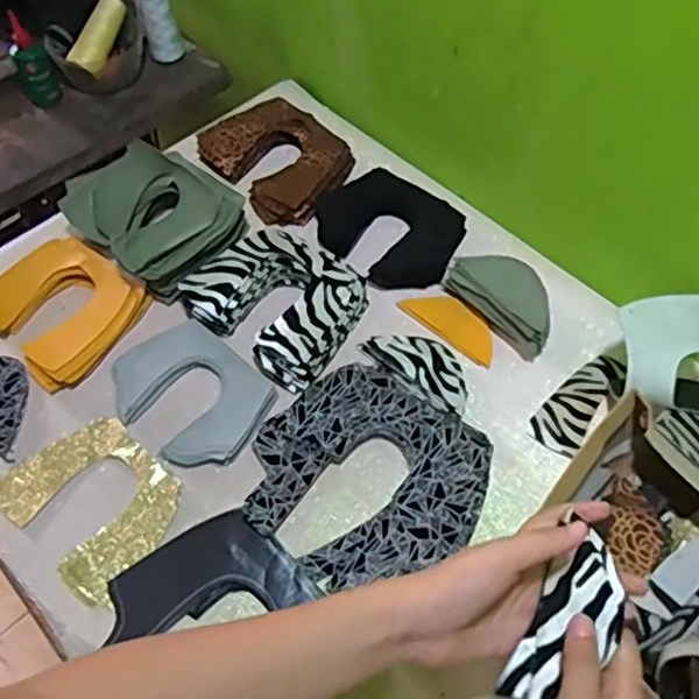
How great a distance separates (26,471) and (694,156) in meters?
0.644

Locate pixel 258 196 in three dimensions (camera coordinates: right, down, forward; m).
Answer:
(-0.106, -0.177, 0.816)

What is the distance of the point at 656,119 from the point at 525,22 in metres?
0.140

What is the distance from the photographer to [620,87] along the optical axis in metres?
0.593

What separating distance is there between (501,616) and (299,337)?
1.081 feet

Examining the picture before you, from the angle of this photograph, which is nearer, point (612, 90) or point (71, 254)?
point (612, 90)

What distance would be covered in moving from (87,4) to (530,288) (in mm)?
673

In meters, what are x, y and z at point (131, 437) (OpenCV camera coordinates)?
(-0.203, 0.082, 0.655)

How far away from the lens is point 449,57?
0.711m

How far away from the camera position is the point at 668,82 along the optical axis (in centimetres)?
56.3

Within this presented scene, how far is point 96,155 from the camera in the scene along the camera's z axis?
87.9cm

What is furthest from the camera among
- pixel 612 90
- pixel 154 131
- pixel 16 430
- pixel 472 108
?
pixel 154 131

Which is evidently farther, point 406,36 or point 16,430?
point 406,36

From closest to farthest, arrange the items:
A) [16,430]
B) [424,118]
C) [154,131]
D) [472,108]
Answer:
[16,430] → [472,108] → [424,118] → [154,131]

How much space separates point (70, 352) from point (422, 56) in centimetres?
47.1

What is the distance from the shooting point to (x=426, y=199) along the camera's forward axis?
0.764 metres

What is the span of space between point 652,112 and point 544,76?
103 millimetres

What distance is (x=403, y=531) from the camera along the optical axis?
1.919ft

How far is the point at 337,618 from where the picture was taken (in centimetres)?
38.4

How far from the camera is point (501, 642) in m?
0.416

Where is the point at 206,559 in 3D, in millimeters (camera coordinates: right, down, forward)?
(-119, 175, 587)

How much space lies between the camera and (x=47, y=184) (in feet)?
2.825

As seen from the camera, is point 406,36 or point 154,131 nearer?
point 406,36
